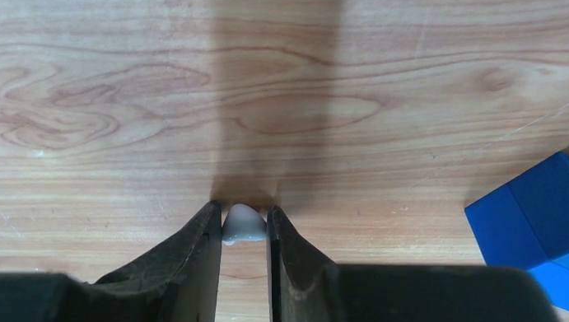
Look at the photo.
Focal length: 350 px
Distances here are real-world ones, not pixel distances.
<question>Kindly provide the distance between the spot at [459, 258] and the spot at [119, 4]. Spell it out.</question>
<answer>one hundred seventy-seven millimetres</answer>
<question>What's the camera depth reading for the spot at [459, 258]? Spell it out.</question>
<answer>one hundred seventy-six millimetres</answer>
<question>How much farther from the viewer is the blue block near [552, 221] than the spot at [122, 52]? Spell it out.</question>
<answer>twenty millimetres</answer>
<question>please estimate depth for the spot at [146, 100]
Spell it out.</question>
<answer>one hundred eight millimetres</answer>
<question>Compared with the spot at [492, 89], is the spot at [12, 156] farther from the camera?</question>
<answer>yes</answer>
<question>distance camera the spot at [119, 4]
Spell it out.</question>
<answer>eighty-seven millimetres</answer>
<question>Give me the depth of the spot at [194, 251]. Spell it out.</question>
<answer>ninety millimetres</answer>
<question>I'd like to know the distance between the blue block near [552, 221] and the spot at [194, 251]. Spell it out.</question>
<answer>one hundred eleven millimetres</answer>
